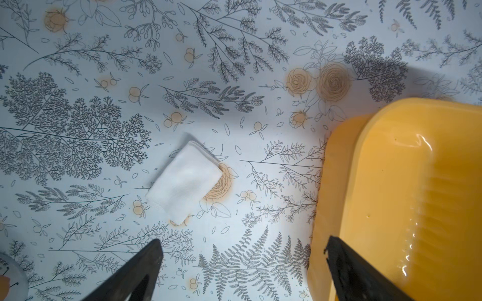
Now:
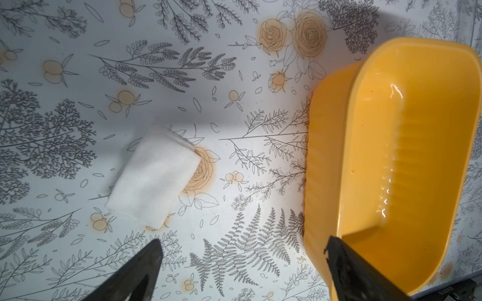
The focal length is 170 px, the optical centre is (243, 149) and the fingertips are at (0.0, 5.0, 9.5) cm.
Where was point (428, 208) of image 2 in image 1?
[457, 277]
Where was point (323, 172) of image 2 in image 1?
[329, 207]
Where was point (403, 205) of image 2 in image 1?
[429, 268]
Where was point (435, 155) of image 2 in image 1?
[468, 218]
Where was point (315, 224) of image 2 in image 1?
[318, 259]
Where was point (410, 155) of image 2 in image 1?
[440, 213]
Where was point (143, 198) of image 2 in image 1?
[173, 196]
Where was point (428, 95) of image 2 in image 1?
[460, 152]
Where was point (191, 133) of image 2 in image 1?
[218, 151]
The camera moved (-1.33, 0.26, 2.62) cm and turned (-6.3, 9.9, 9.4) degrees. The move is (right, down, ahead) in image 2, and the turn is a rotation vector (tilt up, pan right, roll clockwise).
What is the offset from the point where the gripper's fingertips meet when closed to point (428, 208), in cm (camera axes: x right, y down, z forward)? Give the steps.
In image 1: (457, 277)
Lens distortion: small
With the camera's turn undone = (457, 277) rotated by (6.3, -9.9, -9.4) degrees = (397, 206)
Disparity in x = 397 − 428 = -31 px
Pixels from centre = 397 − 243 = 154 px
Depth = (focal length × move right − pixels from centre × move ahead) / disparity = (170 × (-1.33) − 154 × 2.62) / (-31) = (-226.1 − 403.48) / (-31) = -629.58 / (-31) = 20.3 cm
Right of the camera ≈ 22.2 cm
Down from the camera ≈ 6.6 cm
Offset = (right, down, depth) − fingertips = (22.2, 6.6, 20.3) − (0.0, 5.0, 9.5) = (22.2, 1.6, 10.8) cm
Would closing now pinch that exact spot? no
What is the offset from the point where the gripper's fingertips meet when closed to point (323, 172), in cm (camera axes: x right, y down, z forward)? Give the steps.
In image 1: (329, 207)
Lens distortion: small
With the camera's turn undone = (329, 207) rotated by (6.3, -9.9, -9.4) degrees = (299, 173)
Disparity in x = 299 − 323 = -24 px
Pixels from centre = 299 − 243 = 56 px
Depth = (focal length × move right − pixels from centre × move ahead) / disparity = (170 × (-1.33) − 56 × 2.62) / (-24) = (-226.1 − 146.72) / (-24) = -372.82 / (-24) = 15.5 cm
Right of the camera = (x − centre x) × depth / focal length = (323 − 243) × 15.5 / 170 = 7.3 cm
Down from the camera = (y − centre y) × depth / focal length = (172 − 149) × 15.5 / 170 = 2.1 cm
Offset = (right, down, depth) − fingertips = (7.3, 2.1, 15.5) − (0.0, 5.0, 9.5) = (7.3, -2.9, 6.0) cm
Would closing now pinch that exact spot? no
